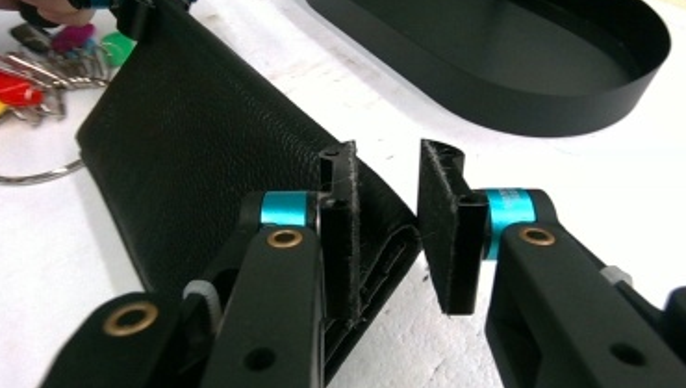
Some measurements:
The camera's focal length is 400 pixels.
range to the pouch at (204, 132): 0.16 metres
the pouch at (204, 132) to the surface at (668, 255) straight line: 0.21 metres
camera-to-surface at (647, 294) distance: 0.16 metres
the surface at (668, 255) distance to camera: 0.17 metres
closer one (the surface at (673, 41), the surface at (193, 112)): the surface at (193, 112)
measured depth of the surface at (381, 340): 0.16 metres
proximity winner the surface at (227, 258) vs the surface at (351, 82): the surface at (227, 258)
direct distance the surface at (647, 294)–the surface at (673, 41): 0.22 metres
